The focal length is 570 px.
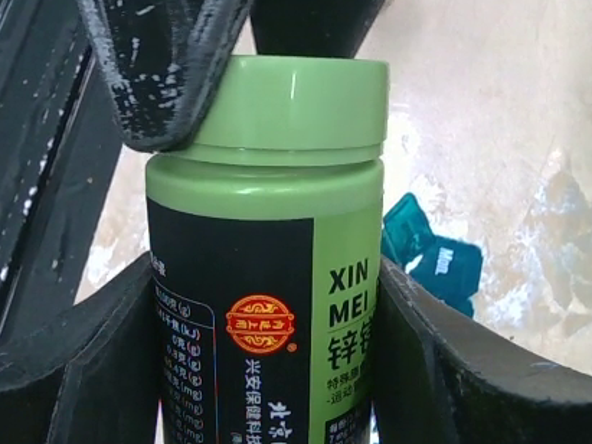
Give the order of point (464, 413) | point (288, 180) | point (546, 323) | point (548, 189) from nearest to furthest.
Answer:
point (464, 413) < point (288, 180) < point (546, 323) < point (548, 189)

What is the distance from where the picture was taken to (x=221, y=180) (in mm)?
96

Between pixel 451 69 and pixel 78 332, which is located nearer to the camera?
pixel 78 332

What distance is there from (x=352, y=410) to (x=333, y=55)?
7.7 cm

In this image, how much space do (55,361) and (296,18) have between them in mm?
87

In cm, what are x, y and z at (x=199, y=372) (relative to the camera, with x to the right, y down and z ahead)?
(-1.9, 2.9, 11.0)

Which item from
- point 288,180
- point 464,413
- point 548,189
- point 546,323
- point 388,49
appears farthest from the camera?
point 388,49

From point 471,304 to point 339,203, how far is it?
218mm

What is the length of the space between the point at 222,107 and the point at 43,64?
1.006 ft

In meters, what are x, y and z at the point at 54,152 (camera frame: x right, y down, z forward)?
(-0.146, -0.042, 0.334)

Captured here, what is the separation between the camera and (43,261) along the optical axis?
1.061 feet

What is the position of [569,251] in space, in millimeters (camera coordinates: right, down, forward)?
(157, 17, 332)

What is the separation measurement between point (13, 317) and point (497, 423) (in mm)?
306

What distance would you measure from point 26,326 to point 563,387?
0.999 ft

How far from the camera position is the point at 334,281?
0.10 meters

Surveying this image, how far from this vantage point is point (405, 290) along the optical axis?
0.12 m

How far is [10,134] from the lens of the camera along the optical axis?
0.33 m

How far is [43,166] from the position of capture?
1.079 feet

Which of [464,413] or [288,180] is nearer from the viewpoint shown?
[464,413]

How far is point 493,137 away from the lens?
13.85 inches

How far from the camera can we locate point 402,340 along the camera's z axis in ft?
0.35

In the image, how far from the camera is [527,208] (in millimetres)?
338

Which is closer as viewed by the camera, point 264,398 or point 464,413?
point 464,413
